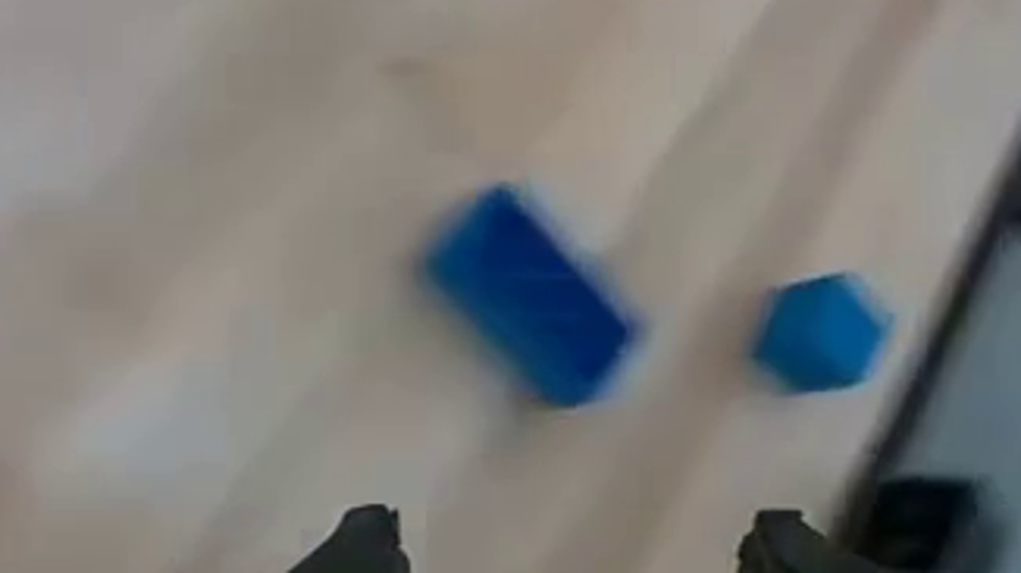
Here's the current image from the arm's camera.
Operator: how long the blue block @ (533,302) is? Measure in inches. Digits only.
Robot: 2.7
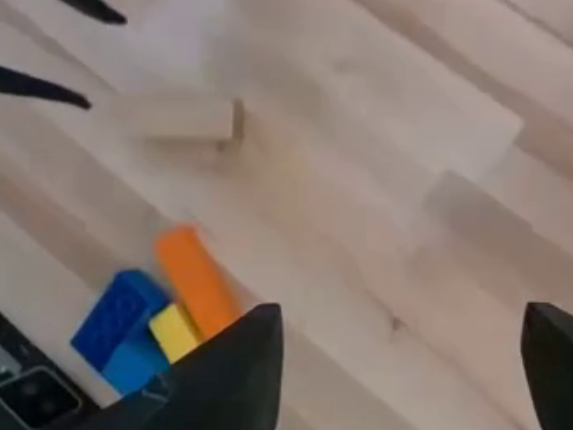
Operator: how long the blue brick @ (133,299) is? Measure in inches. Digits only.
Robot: 2.6
